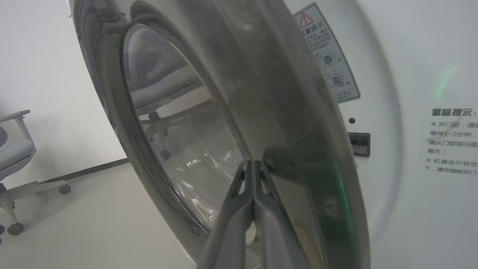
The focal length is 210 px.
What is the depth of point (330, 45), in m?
0.17
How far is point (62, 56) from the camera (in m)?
1.26
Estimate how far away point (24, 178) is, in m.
1.53
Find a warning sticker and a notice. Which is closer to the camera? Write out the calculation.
Warning sticker: pixel (326, 54), depth: about 17.0 cm
Notice: pixel (454, 112), depth: about 12.7 cm
Compare the depths: 12.7 < 17.0
Closer to the camera: notice
